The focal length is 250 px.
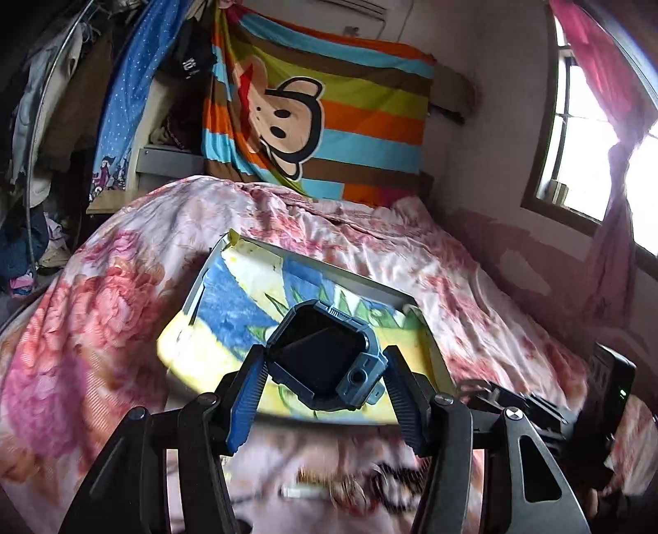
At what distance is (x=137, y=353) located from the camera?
0.671 feet

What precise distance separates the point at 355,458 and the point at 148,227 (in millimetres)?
463

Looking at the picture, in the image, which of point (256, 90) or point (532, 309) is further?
point (256, 90)

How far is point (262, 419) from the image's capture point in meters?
0.209

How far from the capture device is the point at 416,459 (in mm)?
239

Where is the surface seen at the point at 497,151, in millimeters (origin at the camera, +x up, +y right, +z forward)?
(875, 1116, 1184)

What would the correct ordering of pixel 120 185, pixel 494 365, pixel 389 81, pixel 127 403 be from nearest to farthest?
pixel 127 403 → pixel 494 365 → pixel 120 185 → pixel 389 81

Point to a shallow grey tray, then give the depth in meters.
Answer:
(346, 275), 0.420 meters

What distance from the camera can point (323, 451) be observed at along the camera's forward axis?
0.668 feet

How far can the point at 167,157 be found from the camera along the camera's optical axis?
3.090 feet

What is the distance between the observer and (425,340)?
38.8cm

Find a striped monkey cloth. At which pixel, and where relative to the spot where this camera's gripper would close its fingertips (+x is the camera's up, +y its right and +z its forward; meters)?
(321, 115), offset (1.072, -0.023, 1.155)

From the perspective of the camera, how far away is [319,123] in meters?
1.312

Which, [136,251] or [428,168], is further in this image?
[428,168]

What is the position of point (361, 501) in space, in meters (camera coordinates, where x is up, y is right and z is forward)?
(-0.201, 0.034, 0.170)

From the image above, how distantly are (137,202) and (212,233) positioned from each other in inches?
10.22

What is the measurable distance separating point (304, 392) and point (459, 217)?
5.769 feet

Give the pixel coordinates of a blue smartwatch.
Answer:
(325, 355)

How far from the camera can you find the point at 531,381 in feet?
1.278

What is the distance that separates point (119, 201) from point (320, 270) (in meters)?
0.888
